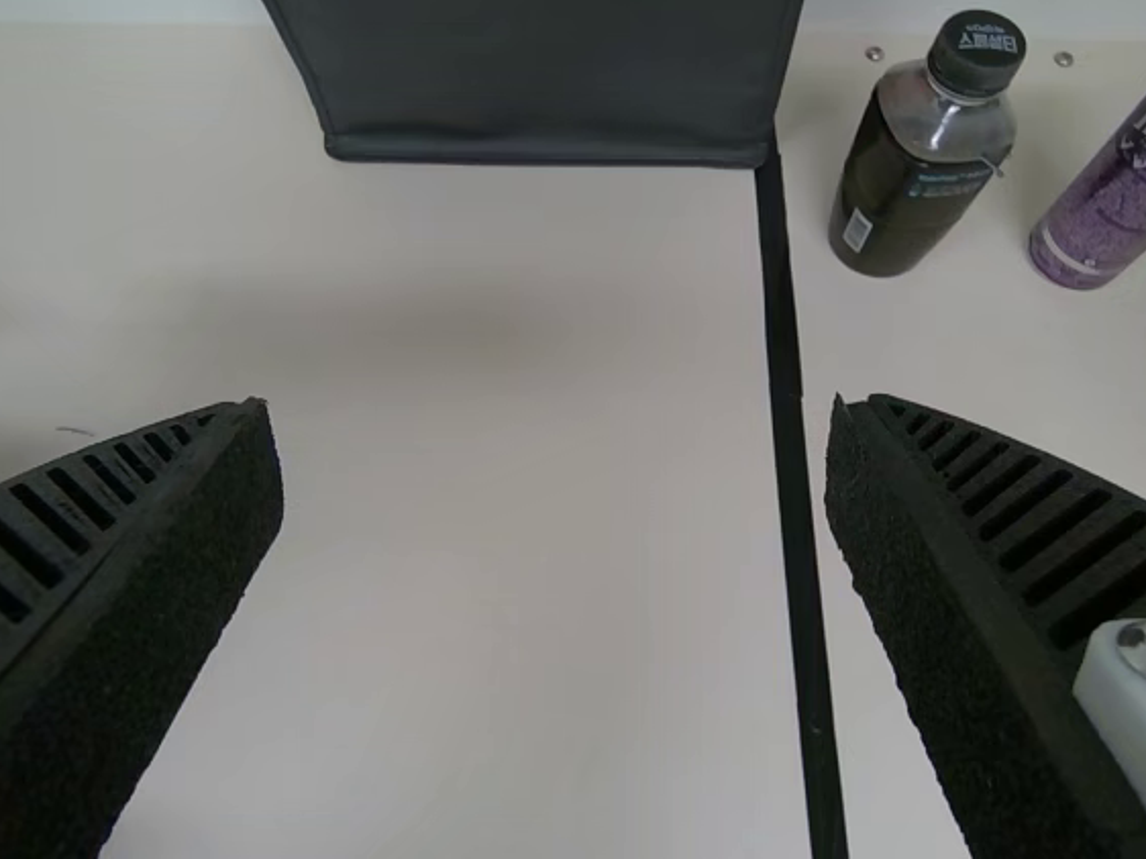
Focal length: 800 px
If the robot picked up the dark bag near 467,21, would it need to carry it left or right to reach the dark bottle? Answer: right
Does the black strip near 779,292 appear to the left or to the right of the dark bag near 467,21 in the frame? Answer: right
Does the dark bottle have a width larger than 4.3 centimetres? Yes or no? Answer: yes
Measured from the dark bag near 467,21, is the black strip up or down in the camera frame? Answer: down
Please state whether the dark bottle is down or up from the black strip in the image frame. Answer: up
